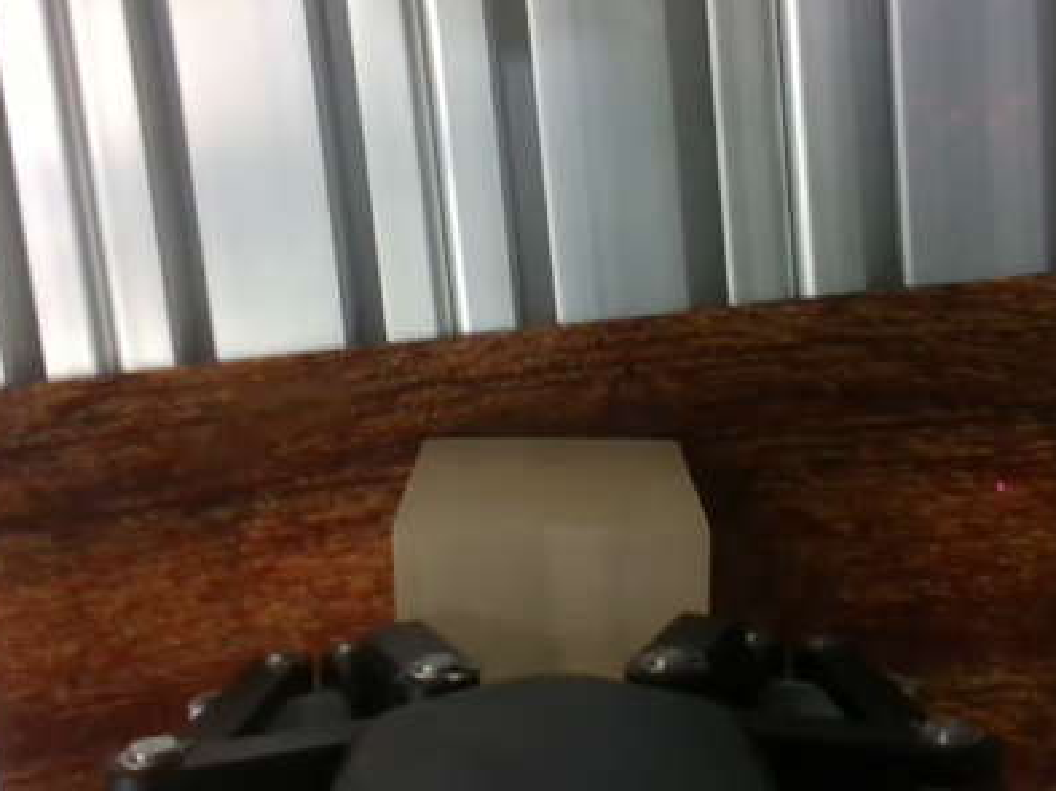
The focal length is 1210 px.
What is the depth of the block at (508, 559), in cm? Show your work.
Real size ≈ 4.9 cm
Endpoints: (395, 559), (708, 559)
Size in pixels = 708 - 395 = 313 px
Depth = focal length · real size / size in pixels = 1210 · 4.9 / 313 = 18.9 cm
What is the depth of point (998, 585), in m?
0.282
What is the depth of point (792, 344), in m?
0.276
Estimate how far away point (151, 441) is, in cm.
28.2
